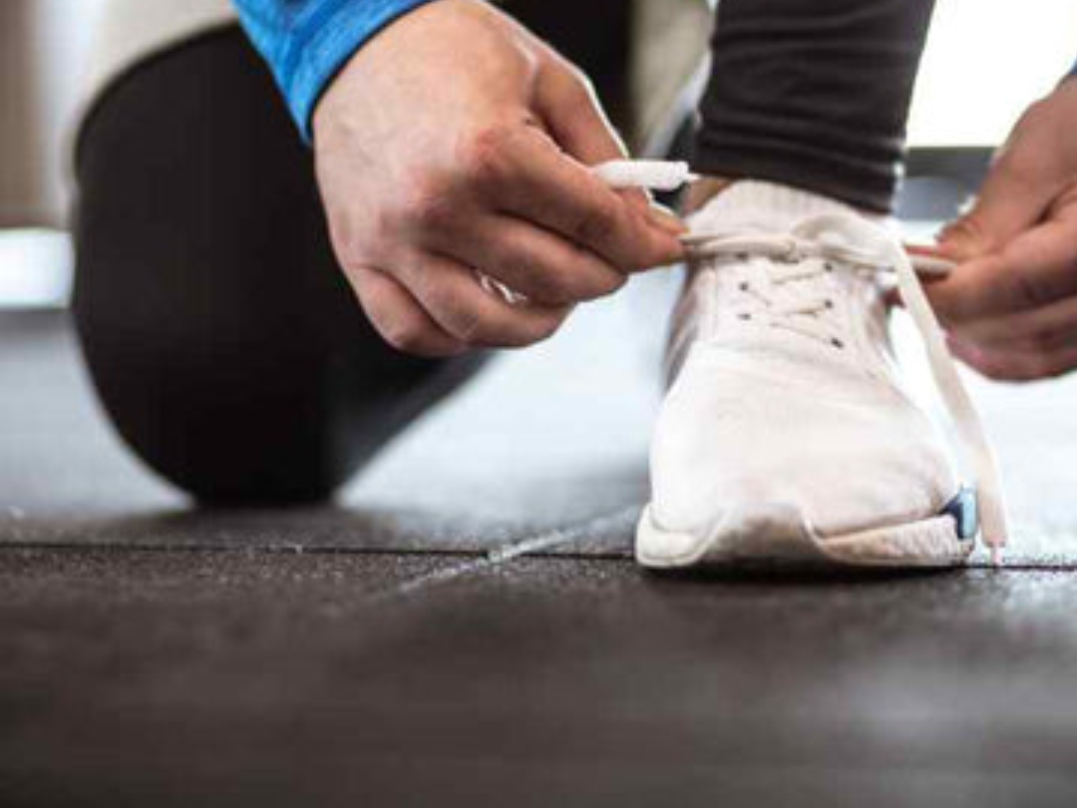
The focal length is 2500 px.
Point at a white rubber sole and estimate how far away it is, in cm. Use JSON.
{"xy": [797, 543], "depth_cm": 76.7}
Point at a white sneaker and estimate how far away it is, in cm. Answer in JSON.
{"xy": [806, 402], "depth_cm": 81.0}
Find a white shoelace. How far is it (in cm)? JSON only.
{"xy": [815, 300], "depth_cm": 85.3}
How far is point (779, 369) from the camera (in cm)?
82.5
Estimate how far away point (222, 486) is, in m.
1.130
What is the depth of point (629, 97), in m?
1.153
